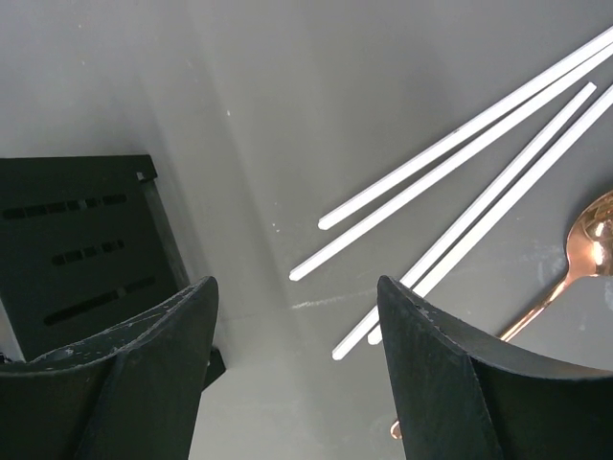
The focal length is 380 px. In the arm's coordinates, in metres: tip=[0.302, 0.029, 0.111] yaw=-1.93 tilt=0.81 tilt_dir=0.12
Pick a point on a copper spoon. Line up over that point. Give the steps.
Copper spoon: pixel (590, 235)
Going straight down, the gripper lands at: (367, 241)
Error right in the image ≈ 0.111 m
Error up in the image ≈ 0.016 m
Image right, in the arm's axes = (cos(yaw), sin(yaw)) = (cos(-1.93), sin(-1.93)) = (-0.352, -0.936)
Image up, in the arm's axes = (-sin(yaw), cos(yaw)) = (0.936, -0.352)
Move = error right × image right + error up × image up = 0.111 × (-0.352, -0.936) + 0.016 × (0.936, -0.352) = (-0.024, -0.110) m
Goal = tip + move = (0.302, 0.029) + (-0.024, -0.110) = (0.278, -0.081) m
Length of the move = √((-0.024)² + (-0.110)²) = 0.113 m
Lined up before moving (within 0.02 m)? 0.113 ≥ 0.02, so no
